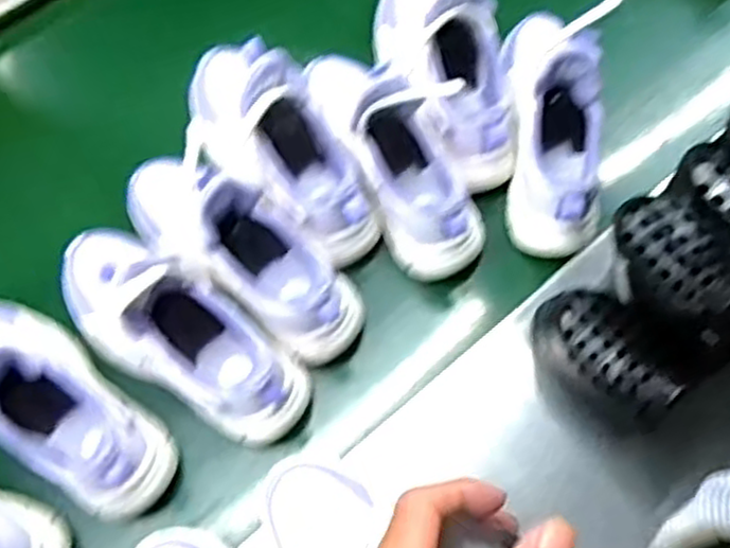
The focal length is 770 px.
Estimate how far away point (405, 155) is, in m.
0.635
